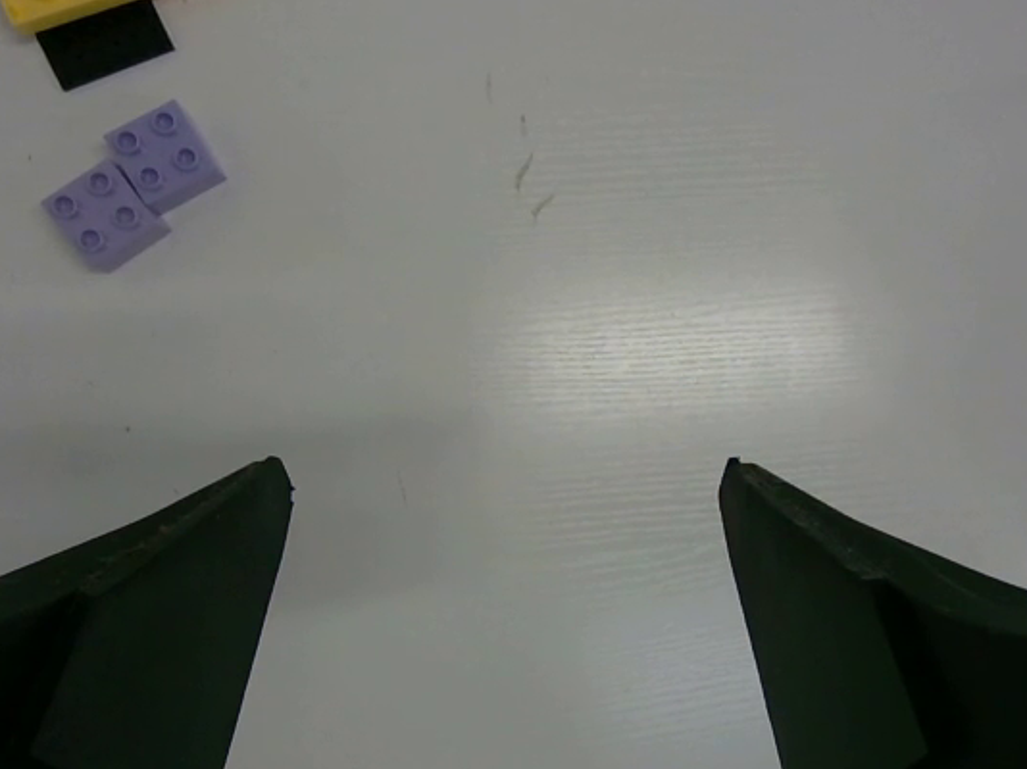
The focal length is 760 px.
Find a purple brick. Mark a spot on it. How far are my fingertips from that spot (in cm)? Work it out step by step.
Where the fingertips would meet: at (502, 479), depth: about 14.9 cm
Purple brick: at (164, 154), depth: about 29.7 cm
Ahead = object depth - fingertip depth = 29.7 - 14.9 = 14.8 cm
Right of the fingertips: about -14.1 cm
Down from the fingertips: about -11.0 cm
Total distance = sqrt(ahead^2 + right^2 + down^2) = sqrt(14.8^2 + (-14.1)^2 + (-11.0)^2) = 23.2 cm
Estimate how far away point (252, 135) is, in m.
0.32
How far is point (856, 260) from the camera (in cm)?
36.5
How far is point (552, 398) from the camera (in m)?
0.34
